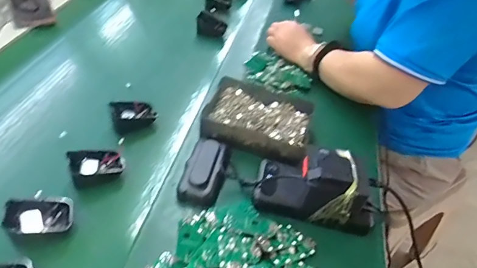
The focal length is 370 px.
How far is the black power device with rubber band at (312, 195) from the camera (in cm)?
47.1
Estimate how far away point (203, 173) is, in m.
0.49
